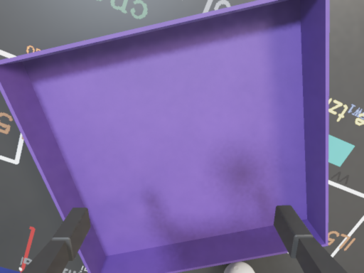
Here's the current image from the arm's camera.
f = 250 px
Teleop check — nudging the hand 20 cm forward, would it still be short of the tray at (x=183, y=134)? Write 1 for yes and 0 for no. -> 0
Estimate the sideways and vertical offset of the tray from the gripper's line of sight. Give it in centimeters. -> About 0.2 cm right and 1.2 cm up.
